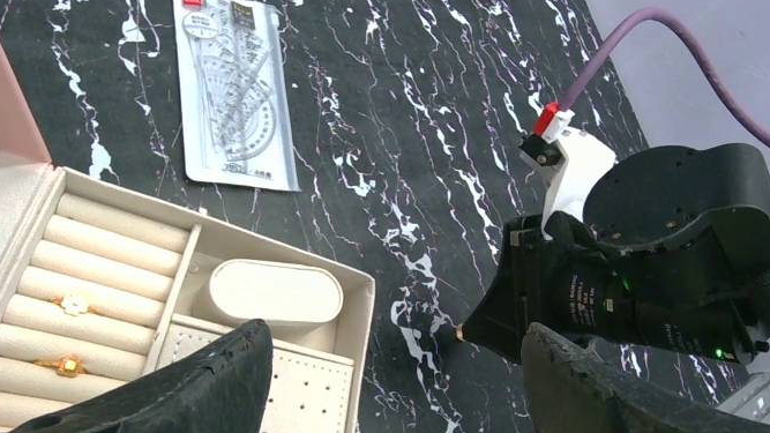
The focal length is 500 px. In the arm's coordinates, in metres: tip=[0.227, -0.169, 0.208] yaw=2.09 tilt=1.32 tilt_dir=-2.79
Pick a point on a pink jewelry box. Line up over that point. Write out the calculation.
Pink jewelry box: pixel (361, 327)
Going straight down, the gripper lands at: (220, 408)
Gap right in the picture ~ 0.052 m
Gap up in the picture ~ 0.039 m
Picture right, in the arm's axes = (cos(yaw), sin(yaw)) = (cos(2.09), sin(2.09)) = (-0.496, 0.868)
Picture up, in the arm's axes = (-sin(yaw), cos(yaw)) = (-0.868, -0.496)
Move = gap right * picture right + gap up * picture up = 0.052 * (-0.496, 0.868) + 0.039 * (-0.868, -0.496) = (-0.060, 0.026) m
Goal = tip + move = (0.227, -0.169) + (-0.060, 0.026) = (0.167, -0.143) m
Length of the move = sqrt((-0.060)**2 + 0.026**2) = 0.065 m
Lined up to begin with (within 0.02 m)? 0.065 >= 0.02, so no
